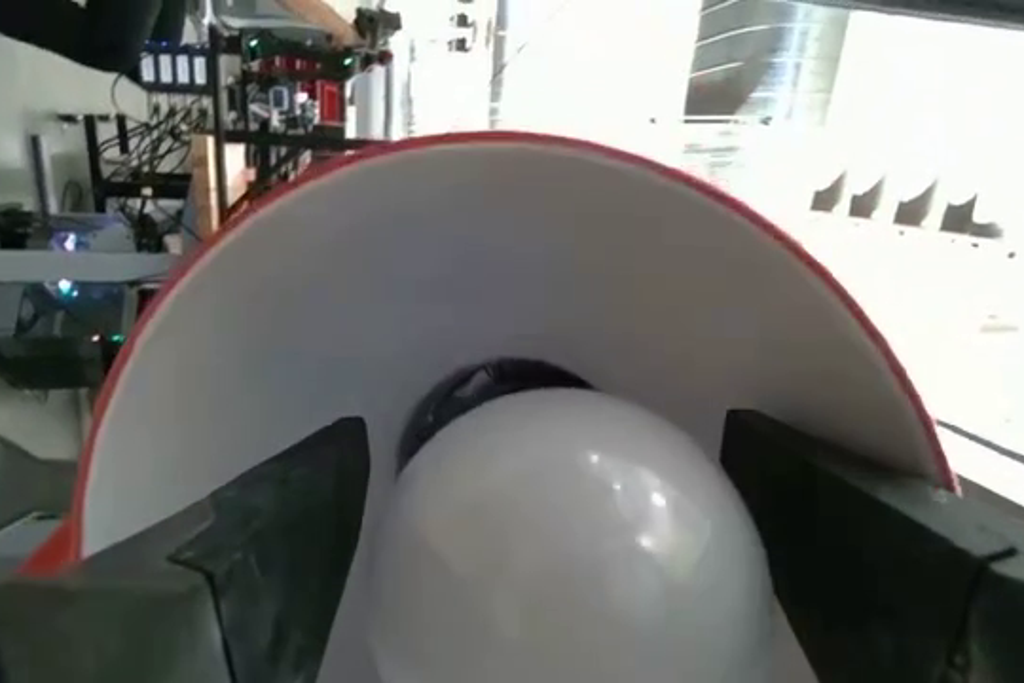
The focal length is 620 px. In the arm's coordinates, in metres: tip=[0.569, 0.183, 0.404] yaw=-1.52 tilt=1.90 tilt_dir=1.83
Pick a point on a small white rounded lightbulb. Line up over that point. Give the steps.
Small white rounded lightbulb: at (564, 513)
Going straight down, the gripper lands at: (103, 497)
Error right in the image ≈ 0.031 m
Error up in the image ≈ -0.003 m
Image right, in the arm's axes = (cos(yaw), sin(yaw)) = (cos(-1.52), sin(-1.52)) = (0.051, -0.999)
Image up, in the arm's axes = (-sin(yaw), cos(yaw)) = (0.999, 0.051)
Move = error right × image right + error up × image up = 0.031 × (0.051, -0.999) + (-0.003) × (0.999, 0.051) = (-0.001, -0.031) m
Target = tip + move = (0.569, 0.183) + (-0.001, -0.031) = (0.568, 0.152) m
Length of the move = √((-0.001)² + (-0.031)²) = 0.031 m
Already lined up (within 0.02 m)? 0.031 ≥ 0.02, so no
